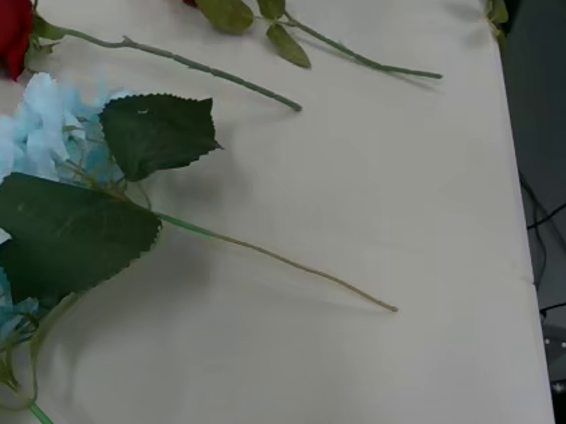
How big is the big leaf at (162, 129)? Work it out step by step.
Real size ≈ 7.5 cm
Opposite edges: (108, 145), (210, 117)
Apparent size = √((210 − 108)² + (145 − 117)²) = 106 px
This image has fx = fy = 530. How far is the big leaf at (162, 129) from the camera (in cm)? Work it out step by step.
Depth = focal length × real size ÷ apparent size = 530 × 7.5 ÷ 106 = 37.5 cm
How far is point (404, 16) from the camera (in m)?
0.616
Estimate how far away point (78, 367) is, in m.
0.330
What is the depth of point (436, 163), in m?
0.497
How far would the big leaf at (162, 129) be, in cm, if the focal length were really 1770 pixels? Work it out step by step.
Depth = focal length × real size ÷ apparent size = 1770 × 7.5 ÷ 106 = 125.2 cm
